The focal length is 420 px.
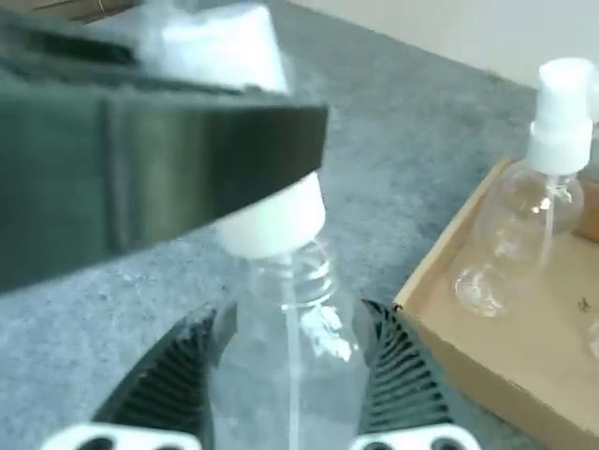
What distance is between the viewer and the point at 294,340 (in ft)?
0.329

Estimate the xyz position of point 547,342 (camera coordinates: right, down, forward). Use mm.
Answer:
(132, 65, 236)

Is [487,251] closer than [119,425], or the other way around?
[119,425]

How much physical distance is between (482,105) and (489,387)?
288mm

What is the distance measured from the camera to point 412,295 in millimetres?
216

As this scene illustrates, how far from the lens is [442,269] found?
0.258m

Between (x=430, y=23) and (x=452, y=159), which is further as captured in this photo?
(x=430, y=23)

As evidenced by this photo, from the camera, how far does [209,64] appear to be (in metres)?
0.081

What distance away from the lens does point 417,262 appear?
277mm

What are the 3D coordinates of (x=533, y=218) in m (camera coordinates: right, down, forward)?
(0.104, -0.003, 0.198)

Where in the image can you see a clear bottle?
(284,374)

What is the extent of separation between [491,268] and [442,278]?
2.9 cm

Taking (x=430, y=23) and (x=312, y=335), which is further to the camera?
(x=430, y=23)

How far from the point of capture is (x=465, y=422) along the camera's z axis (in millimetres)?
77

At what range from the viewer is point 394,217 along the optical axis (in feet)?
1.000

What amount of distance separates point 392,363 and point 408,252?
0.647 feet

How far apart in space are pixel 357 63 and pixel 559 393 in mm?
369

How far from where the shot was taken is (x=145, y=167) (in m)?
0.054
